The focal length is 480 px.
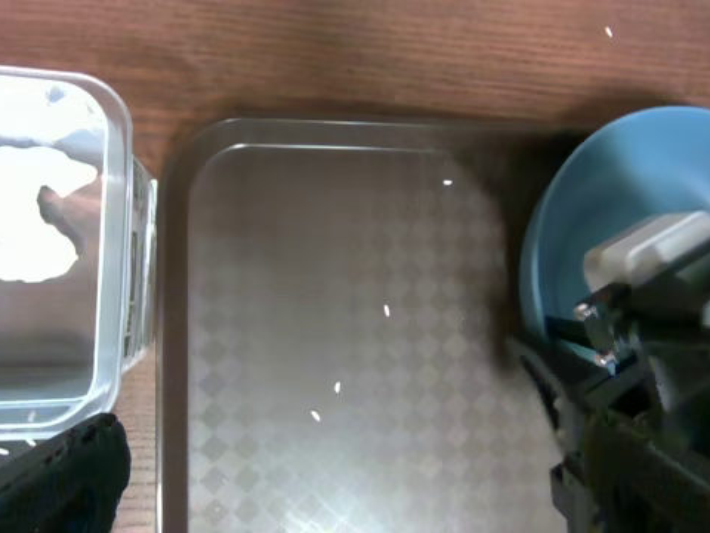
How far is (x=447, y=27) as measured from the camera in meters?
0.305

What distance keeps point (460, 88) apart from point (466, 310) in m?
0.140

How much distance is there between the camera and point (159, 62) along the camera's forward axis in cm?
27.6

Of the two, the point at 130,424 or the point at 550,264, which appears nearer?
the point at 130,424

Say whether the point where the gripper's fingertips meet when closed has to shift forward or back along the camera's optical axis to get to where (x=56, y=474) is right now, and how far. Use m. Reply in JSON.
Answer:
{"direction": "back", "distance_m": 0.018}

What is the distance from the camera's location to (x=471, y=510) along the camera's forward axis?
0.940 feet

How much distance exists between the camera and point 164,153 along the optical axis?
0.891 ft

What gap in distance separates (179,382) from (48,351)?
0.232ft

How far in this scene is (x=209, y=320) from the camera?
0.270 m

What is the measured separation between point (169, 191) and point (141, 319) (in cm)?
7.6

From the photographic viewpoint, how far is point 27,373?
25.2cm

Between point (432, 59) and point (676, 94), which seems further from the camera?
point (676, 94)

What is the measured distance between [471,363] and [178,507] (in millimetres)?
185

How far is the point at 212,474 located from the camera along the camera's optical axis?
10.44 inches

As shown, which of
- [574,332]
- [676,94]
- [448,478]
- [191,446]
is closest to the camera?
[574,332]

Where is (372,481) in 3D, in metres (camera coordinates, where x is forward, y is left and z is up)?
(0.278, -0.010, -0.125)

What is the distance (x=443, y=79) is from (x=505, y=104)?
0.043 metres

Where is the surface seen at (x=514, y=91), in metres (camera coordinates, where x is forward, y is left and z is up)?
(0.310, -0.103, 0.113)

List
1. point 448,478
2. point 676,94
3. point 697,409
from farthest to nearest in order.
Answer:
point 676,94 → point 448,478 → point 697,409

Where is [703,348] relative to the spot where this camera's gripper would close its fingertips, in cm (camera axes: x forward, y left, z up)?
(8.1, -13.0, 0.4)

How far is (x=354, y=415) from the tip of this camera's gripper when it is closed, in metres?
0.191

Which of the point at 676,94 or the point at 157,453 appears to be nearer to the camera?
the point at 157,453

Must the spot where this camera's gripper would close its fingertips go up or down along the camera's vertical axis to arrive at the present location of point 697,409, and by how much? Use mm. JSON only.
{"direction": "down", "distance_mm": 20}

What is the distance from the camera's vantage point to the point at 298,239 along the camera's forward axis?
11.02 inches

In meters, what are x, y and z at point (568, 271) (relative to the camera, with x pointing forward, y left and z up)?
(0.304, -0.135, -0.003)

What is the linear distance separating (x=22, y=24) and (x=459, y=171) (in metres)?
0.264

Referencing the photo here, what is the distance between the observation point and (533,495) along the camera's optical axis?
0.293m
